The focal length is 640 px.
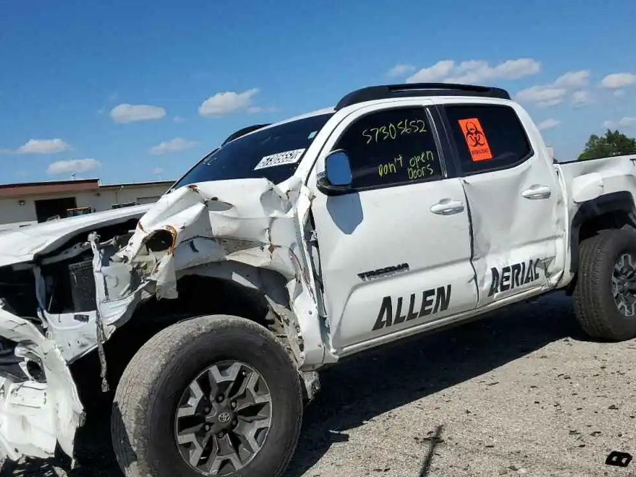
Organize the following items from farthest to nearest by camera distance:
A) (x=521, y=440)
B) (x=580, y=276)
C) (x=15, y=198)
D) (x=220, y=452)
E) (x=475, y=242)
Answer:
(x=15, y=198) → (x=580, y=276) → (x=475, y=242) → (x=521, y=440) → (x=220, y=452)

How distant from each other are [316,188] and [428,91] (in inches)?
57.3

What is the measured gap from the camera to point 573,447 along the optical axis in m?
3.36

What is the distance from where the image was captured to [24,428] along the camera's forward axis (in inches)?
113

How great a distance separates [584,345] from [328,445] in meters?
2.61

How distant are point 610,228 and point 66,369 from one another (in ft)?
14.3

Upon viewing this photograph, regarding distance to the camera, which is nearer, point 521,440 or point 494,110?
point 521,440

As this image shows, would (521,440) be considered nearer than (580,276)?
Yes

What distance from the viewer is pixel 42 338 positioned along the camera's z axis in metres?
2.80

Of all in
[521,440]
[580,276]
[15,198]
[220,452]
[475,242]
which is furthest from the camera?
[15,198]

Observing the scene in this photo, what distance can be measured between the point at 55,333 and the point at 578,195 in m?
3.91

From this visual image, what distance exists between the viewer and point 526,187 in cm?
462

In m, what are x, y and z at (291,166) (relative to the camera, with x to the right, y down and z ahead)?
(-0.15, -0.41, 3.69)

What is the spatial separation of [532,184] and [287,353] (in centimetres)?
241

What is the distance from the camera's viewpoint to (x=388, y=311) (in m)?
3.68

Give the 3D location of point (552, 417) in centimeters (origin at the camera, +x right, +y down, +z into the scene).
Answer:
(140, 107, 382)

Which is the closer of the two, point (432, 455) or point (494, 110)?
point (432, 455)

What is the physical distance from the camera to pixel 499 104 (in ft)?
16.0

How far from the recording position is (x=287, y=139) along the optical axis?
13.2ft

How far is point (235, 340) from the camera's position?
3012 millimetres

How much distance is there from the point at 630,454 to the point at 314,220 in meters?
1.99

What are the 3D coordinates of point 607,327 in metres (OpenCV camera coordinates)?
(2.24, 0.69, 4.98)

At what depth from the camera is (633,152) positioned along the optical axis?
5633 millimetres
